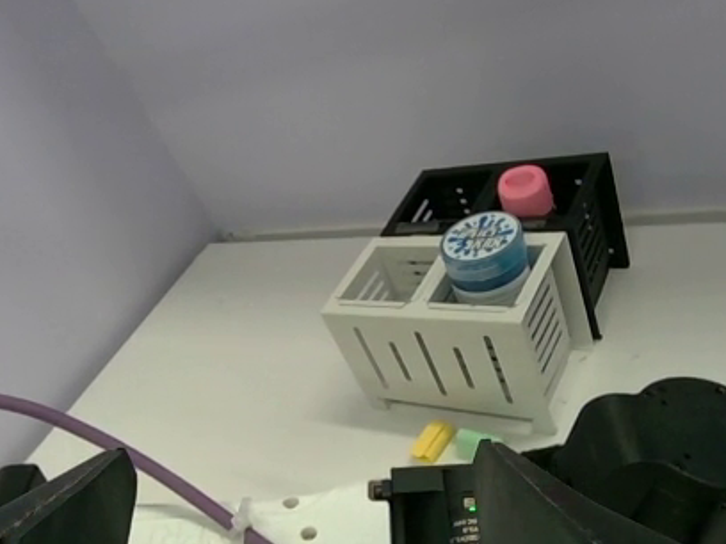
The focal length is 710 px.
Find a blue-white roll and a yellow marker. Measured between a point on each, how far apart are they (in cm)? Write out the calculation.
Blue-white roll: at (484, 246), depth: about 52.5 cm
Yellow marker: at (436, 434), depth: about 61.8 cm
Gap across the image: about 15.1 cm
Depth gap = 61.8 - 52.5 = 9.3 cm
Distance = sqrt(gap across the image^2 + depth gap^2) = sqrt(15.1^2 + 9.3^2) = 17.7 cm
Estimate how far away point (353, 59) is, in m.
0.792
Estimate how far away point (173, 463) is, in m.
0.772
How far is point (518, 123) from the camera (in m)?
0.753
